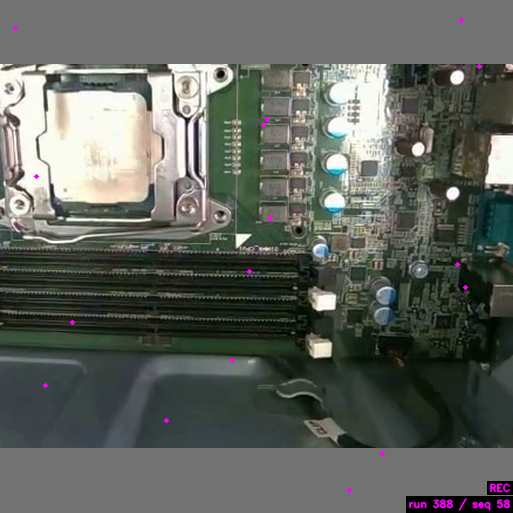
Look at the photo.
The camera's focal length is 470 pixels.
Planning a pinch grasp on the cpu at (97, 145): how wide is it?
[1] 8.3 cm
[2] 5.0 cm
[2] 5.0 cm
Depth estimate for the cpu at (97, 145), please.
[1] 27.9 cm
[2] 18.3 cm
[2] 18.3 cm
